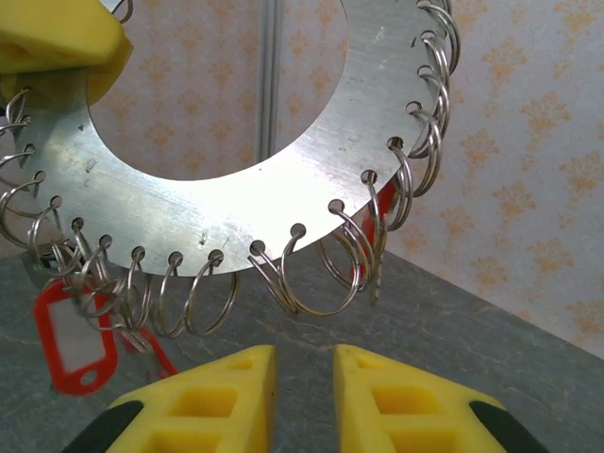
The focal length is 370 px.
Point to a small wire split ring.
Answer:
(310,275)

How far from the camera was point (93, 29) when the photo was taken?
119 mm

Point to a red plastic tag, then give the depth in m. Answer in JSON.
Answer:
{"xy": [75, 340], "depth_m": 0.131}

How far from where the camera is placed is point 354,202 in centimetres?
9.4

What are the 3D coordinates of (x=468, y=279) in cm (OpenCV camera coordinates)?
(27.3, 9.5, 61.7)

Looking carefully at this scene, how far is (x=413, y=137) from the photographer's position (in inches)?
3.80

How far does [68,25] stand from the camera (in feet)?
0.377

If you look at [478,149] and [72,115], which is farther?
[478,149]

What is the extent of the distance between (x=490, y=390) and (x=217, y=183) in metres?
0.444

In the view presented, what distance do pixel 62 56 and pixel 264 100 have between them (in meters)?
0.792

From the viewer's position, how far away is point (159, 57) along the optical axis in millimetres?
692

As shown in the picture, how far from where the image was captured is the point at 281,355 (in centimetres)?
44.1

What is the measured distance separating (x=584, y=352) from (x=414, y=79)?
0.562 metres

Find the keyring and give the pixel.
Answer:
[226, 212]

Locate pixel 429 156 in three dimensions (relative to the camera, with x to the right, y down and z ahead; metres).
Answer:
(0.033, -0.018, 0.098)

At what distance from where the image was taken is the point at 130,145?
0.717 meters

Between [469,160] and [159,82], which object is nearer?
[469,160]

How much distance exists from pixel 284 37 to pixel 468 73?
1.447ft

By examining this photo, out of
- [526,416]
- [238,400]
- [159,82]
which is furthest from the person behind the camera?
[159,82]

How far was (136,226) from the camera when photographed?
10.2 centimetres
